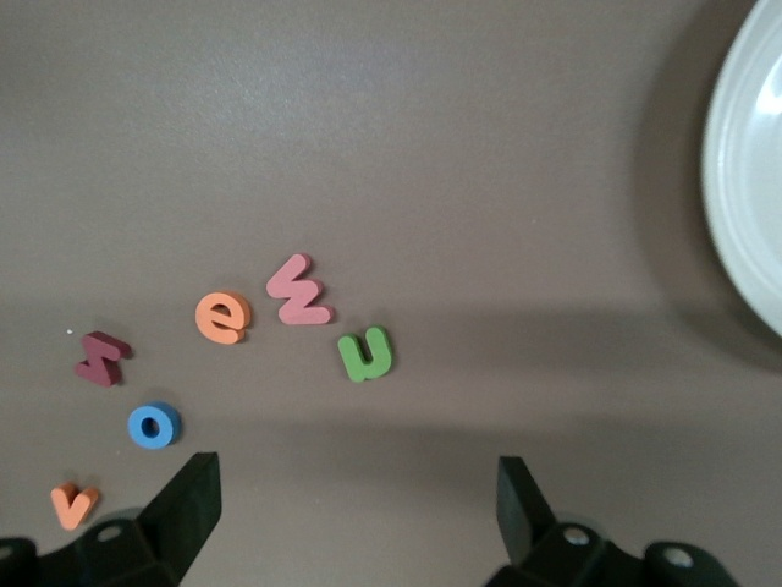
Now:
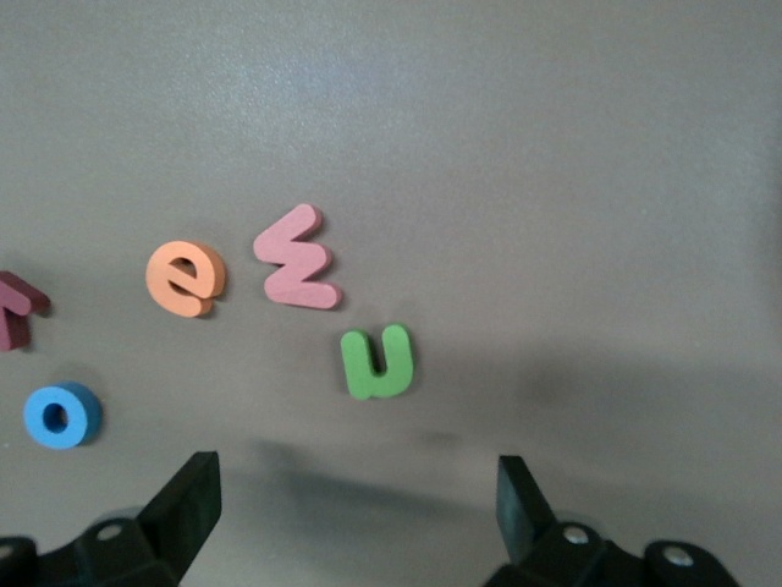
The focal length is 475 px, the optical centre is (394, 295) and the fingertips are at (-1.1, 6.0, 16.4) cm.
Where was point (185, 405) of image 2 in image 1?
[238, 405]
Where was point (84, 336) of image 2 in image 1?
[159, 368]
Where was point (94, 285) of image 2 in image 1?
[160, 331]
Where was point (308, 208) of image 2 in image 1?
[299, 256]
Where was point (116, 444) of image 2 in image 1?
[195, 440]
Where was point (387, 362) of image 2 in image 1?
[372, 353]
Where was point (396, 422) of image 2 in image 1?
[385, 394]
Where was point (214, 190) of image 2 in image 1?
[232, 252]
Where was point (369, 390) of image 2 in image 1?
[363, 375]
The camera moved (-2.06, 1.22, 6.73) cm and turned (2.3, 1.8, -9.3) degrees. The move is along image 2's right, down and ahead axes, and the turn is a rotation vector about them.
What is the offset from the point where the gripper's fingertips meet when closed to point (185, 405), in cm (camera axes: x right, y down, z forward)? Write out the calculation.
Match in image 1: (238, 405)
Lens distortion: small, but the parallax is too slight for a reliable depth
Estimated depth: about 17.8 cm
Right of the camera = (x - centre x) * depth / focal length = (185 - 394) * 17.8 / 475 = -7.8 cm
Down from the camera = (y - centre y) * depth / focal length = (405 - 295) * 17.8 / 475 = 4.1 cm
From the fingertips = (right, down, depth) - fingertips = (-7.8, 4.1, 17.8) - (-1.1, 6.0, 16.4) = (-6.7, -1.9, 1.4) cm
Between the fingers? no
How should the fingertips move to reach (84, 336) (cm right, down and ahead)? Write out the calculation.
Match in image 1: (159, 368)
Lens distortion: small
Without the rotation = (159, 368) rotated by (-2.3, -1.8, 9.3) degrees = (128, 348)
Shift in x = 128 - 84 = 44 px
Pixels from centre = 128 - 394 = -266 px
Depth = (focal length * move right - pixels from centre * move ahead) / shift = (475 * (-2.06) - (-266) * 6.73) / 44 = (-978.5 - (-1790.18)) / 44 = 811.68 / 44 = 18.4 cm
Right of the camera = (x - centre x) * depth / focal length = (84 - 394) * 18.4 / 475 = -12.0 cm
Down from the camera = (y - centre y) * depth / focal length = (336 - 295) * 18.4 / 475 = 1.6 cm
From the fingertips = (right, down, depth) - fingertips = (-12.0, 1.6, 18.4) - (-1.1, 6.0, 16.4) = (-10.9, -4.4, 2.0) cm
Between the fingers? no
